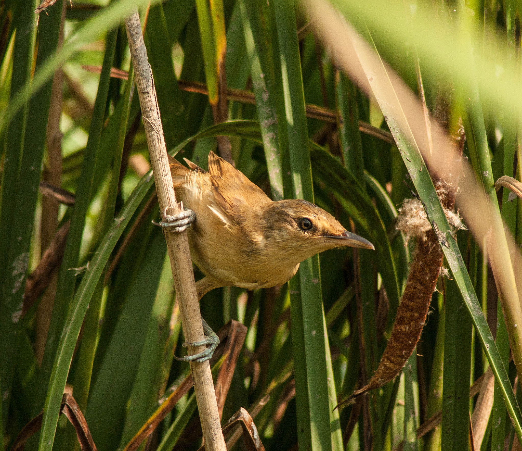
From the camera's point of view, which is nearer: the brown plant debris at pixel column 414, row 287 or the small brown bird at pixel column 247, row 230? Between the brown plant debris at pixel column 414, row 287 and the small brown bird at pixel column 247, row 230, the one that comes first in depth is the brown plant debris.
